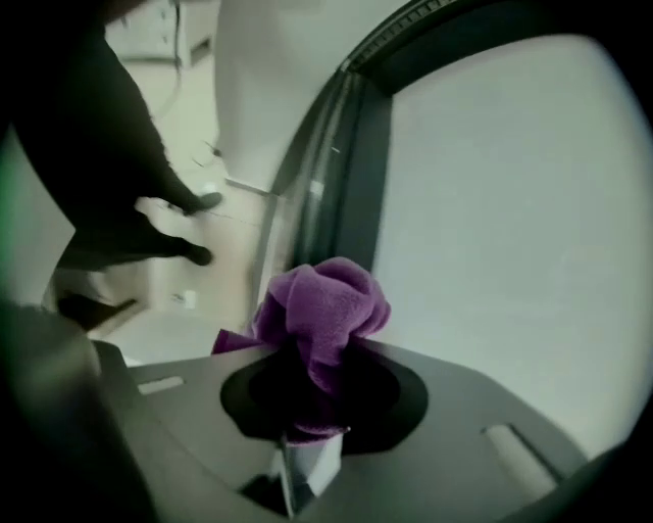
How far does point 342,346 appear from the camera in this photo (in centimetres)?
8.5

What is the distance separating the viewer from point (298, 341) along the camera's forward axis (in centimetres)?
8.8

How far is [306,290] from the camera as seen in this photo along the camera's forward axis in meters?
0.091

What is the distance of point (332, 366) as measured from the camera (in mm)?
83

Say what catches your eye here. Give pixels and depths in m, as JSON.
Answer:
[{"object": "purple cloth", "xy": [321, 307], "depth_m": 0.088}]

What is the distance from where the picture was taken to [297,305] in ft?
0.293

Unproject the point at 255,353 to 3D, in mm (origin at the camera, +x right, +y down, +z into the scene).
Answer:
(-36, 48, 67)

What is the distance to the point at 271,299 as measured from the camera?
98mm

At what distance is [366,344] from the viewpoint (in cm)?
8.3

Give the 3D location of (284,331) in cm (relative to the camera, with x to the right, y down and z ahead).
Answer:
(-2.9, 4.9, 9.6)

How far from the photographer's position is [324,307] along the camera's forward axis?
8.8cm

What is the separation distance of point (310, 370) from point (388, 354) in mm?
47

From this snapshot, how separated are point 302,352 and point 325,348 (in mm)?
15

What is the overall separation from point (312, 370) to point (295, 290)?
50 mm
